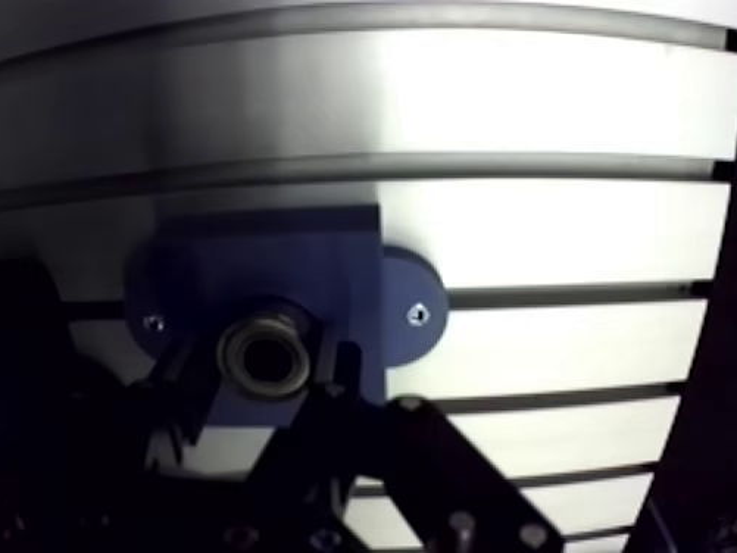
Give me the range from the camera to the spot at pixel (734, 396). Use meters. 1.407 meters.
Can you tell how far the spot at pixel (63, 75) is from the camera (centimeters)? 16.7 centimeters.
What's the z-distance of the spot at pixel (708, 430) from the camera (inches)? 57.4 inches.
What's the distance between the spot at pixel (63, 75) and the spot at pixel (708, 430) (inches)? 71.3 inches.
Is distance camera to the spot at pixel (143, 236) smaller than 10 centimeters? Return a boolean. False
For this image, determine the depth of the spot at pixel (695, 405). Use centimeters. 141.0 centimeters.
